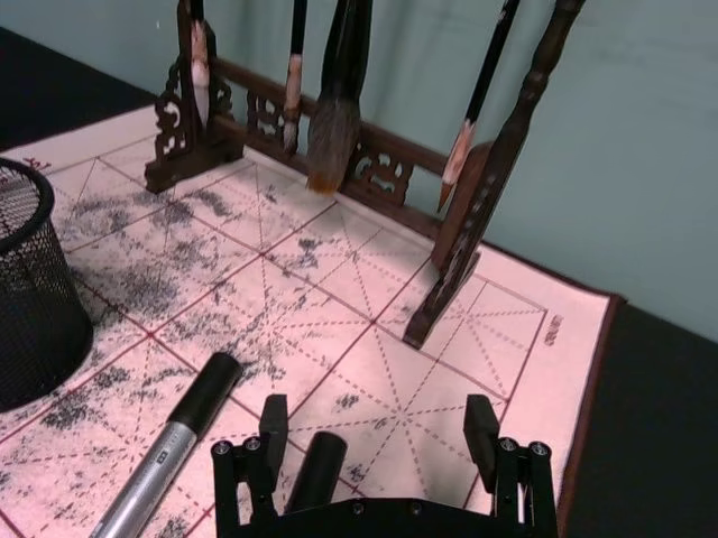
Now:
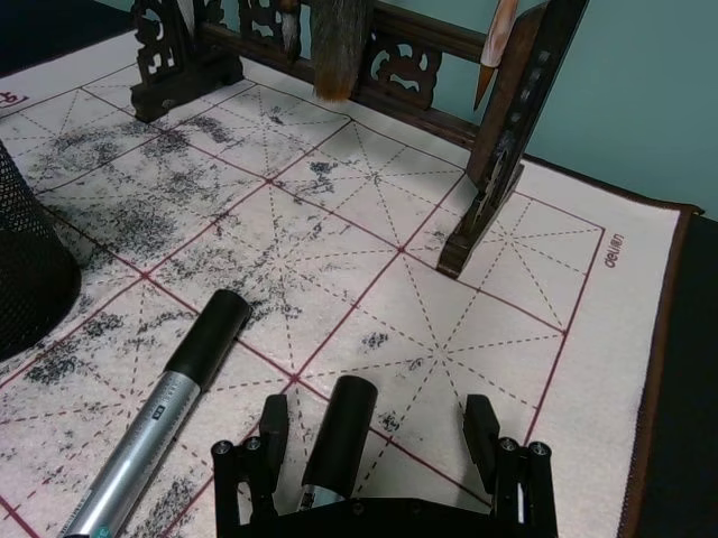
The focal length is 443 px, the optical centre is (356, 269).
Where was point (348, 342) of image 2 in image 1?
[324, 402]
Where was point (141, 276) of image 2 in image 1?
[147, 335]
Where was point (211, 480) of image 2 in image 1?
[202, 518]
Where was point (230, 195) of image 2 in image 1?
[228, 265]
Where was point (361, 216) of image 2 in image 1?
[340, 290]
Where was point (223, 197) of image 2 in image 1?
[222, 267]
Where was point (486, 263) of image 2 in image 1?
[445, 337]
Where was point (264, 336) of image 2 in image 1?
[252, 394]
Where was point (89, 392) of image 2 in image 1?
[97, 438]
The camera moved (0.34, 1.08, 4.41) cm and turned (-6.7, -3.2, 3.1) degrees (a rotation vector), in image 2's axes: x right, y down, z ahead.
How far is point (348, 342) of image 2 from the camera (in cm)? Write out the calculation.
In image 1: (324, 402)
Lens distortion: small
With the camera's turn undone = (324, 402) rotated by (6.7, 3.2, -3.1) degrees = (355, 348)
Shift in x = 355 − 348 = 7 px, too small to triangulate
Depth by eye ≈ 21.5 cm
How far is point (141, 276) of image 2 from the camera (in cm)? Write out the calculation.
In image 1: (147, 335)
Lens distortion: small
With the camera's turn undone = (147, 335) rotated by (6.7, 3.2, -3.1) degrees = (181, 292)
Shift in x = 181 − 141 = 40 px
Pixels from centre = 181 − 356 = -175 px
Depth = (focal length × move right − pixels from centre × move ahead) ÷ shift = (443 × 0.34 − (-175) × 4.41) ÷ 40 = (150.62 − (-771.75)) ÷ 40 = 922.37 ÷ 40 = 23.1 cm
